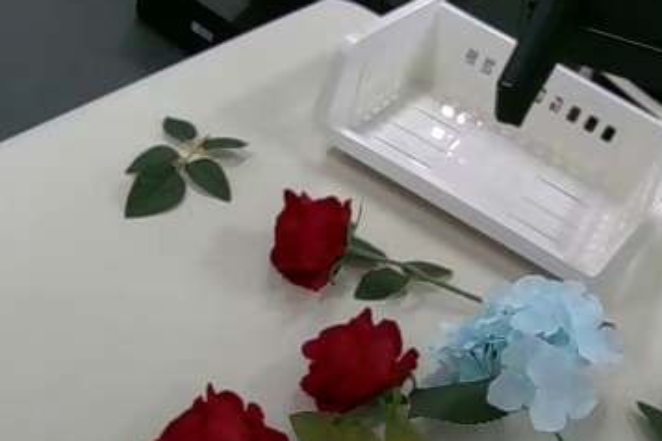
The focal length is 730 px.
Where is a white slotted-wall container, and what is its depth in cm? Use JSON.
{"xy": [586, 180], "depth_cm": 92.2}
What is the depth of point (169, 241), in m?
0.62
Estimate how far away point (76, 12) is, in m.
2.22
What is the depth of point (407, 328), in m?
0.64
